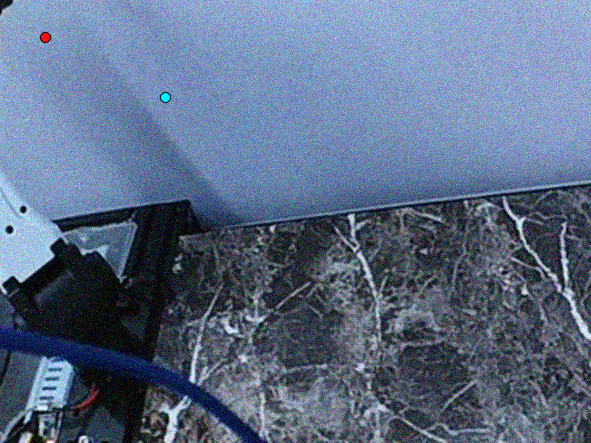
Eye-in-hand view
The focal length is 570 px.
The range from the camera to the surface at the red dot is 52.9 cm.
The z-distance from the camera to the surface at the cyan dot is 57.4 cm.
